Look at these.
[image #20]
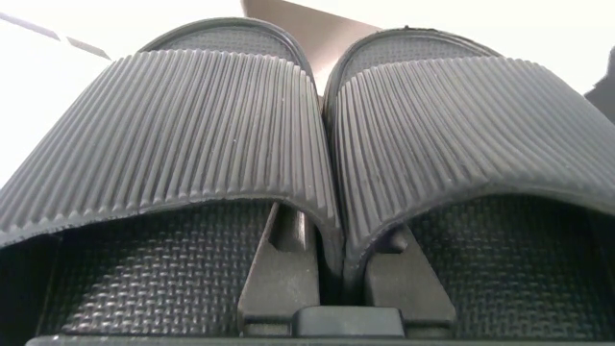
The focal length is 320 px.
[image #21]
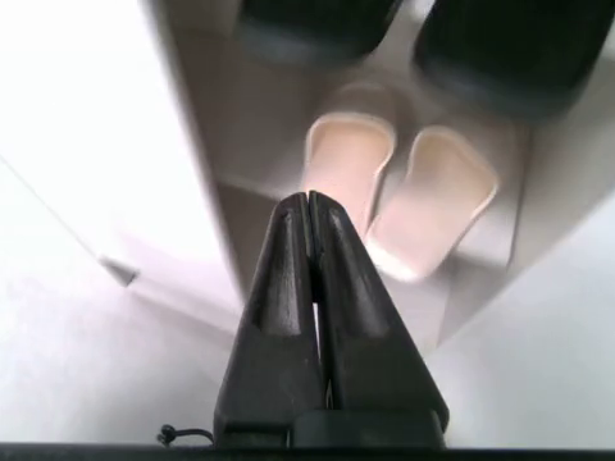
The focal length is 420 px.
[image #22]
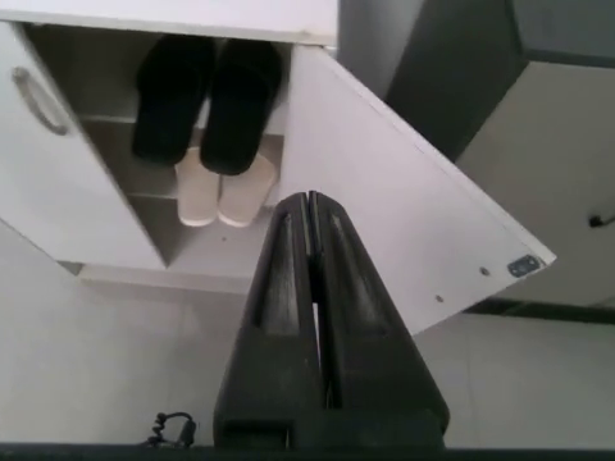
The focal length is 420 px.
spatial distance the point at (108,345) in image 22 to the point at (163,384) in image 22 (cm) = 19
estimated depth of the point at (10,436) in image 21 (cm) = 70
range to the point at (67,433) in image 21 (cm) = 70
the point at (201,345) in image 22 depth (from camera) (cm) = 118
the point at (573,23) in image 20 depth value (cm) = 41
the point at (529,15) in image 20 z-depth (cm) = 43
